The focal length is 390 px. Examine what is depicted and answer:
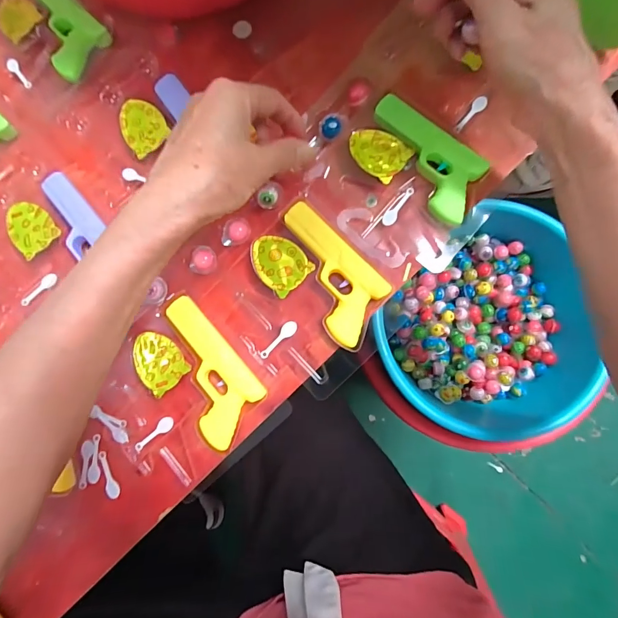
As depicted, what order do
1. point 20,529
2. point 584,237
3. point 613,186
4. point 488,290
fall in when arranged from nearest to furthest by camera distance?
point 20,529, point 613,186, point 584,237, point 488,290

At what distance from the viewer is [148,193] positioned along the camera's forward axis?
21.5cm

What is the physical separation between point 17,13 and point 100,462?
17.11 inches

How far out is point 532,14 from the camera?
0.743 feet

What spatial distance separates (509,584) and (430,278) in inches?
31.03

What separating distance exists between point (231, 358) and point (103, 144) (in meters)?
0.238

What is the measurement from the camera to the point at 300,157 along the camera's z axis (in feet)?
0.950

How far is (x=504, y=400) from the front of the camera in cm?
51.8

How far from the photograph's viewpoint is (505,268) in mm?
515

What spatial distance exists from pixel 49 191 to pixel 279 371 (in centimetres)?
26.2

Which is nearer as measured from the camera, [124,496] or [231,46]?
[124,496]

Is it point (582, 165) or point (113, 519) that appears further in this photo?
point (113, 519)

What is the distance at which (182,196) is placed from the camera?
0.215 metres

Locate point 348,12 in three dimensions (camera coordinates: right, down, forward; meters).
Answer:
(0.039, -0.290, 0.368)

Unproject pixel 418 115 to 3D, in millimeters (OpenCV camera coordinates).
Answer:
(93, -166, 325)

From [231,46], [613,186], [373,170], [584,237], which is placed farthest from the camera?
[231,46]

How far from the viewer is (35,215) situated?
1.118 feet

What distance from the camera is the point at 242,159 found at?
23.9 cm

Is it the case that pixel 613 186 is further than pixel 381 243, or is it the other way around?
pixel 381 243

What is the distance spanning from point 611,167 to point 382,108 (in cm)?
17.4

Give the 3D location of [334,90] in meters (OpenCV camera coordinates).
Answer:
(0.022, -0.191, 0.331)

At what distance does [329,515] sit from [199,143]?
379 millimetres

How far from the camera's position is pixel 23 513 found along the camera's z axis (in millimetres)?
202
